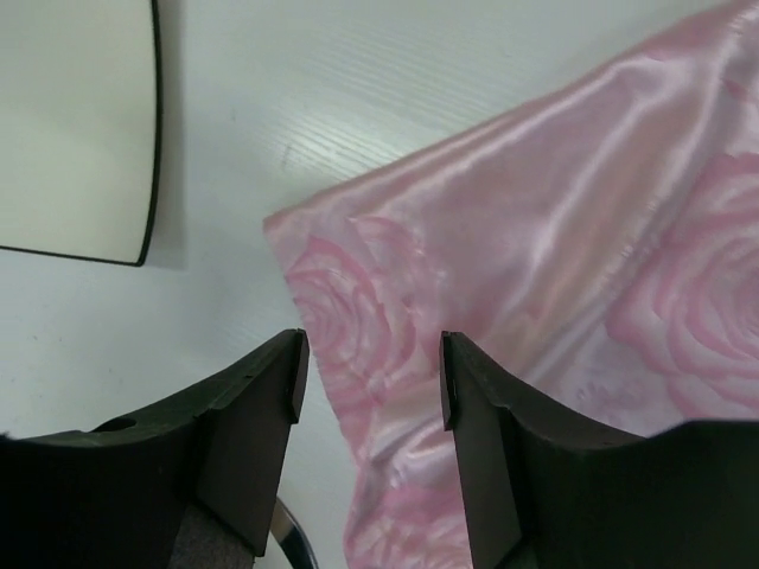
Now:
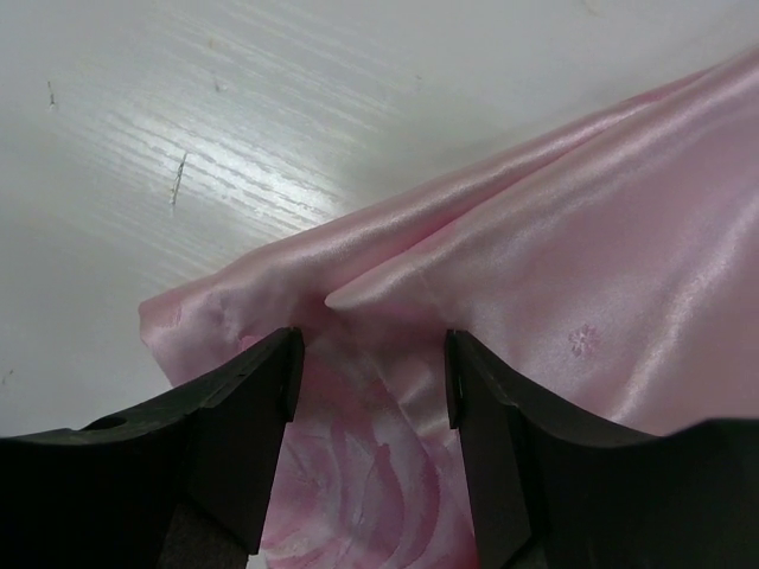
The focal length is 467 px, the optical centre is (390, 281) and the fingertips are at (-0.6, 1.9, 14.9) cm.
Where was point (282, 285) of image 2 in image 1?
[331, 210]
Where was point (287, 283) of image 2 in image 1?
[333, 209]
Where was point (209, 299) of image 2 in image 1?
[295, 215]
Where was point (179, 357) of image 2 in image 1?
[280, 243]
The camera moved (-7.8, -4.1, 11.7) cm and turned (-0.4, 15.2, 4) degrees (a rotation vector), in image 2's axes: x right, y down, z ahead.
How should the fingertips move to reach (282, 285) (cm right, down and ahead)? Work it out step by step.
In image 1: (331, 210)
Lens distortion: small
With the camera's turn undone = (331, 210) rotated by (0.4, -15.2, -4) degrees = (192, 210)
Parallax in x = 192 − 282 = -90 px
Pixels from centre = 192 − 390 = -198 px
Depth = (focal length × move right − pixels from centre × move ahead) / parallax = (467 × (-7.8) − (-198) × 11.7) / (-90) = (-3642.6 − (-2316.6)) / (-90) = -1326 / (-90) = 14.7 cm
Right of the camera = (x − centre x) × depth / focal length = (282 − 390) × 14.7 / 467 = -3.4 cm
Down from the camera = (y − centre y) × depth / focal length = (285 − 281) × 14.7 / 467 = 0.1 cm
From the fingertips = (right, down, depth) − fingertips = (-3.4, 0.1, 14.7) − (-0.6, 1.9, 14.9) = (-2.8, -1.8, -0.2) cm
Between the fingers? maybe
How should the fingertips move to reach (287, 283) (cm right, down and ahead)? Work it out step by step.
In image 1: (333, 209)
Lens distortion: small
With the camera's turn undone = (333, 209) rotated by (0.4, -15.2, -4) degrees = (194, 209)
Parallax in x = 194 − 287 = -93 px
Pixels from centre = 194 − 390 = -196 px
Depth = (focal length × move right − pixels from centre × move ahead) / parallax = (467 × (-7.8) − (-196) × 11.7) / (-93) = (-3642.6 − (-2293.2)) / (-93) = -1349.4 / (-93) = 14.5 cm
Right of the camera = (x − centre x) × depth / focal length = (287 − 390) × 14.5 / 467 = -3.2 cm
Down from the camera = (y − centre y) × depth / focal length = (283 − 281) × 14.5 / 467 = 0.1 cm
From the fingertips = (right, down, depth) − fingertips = (-3.2, 0.1, 14.5) − (-0.6, 1.9, 14.9) = (-2.6, -1.8, -0.4) cm
Between the fingers? maybe
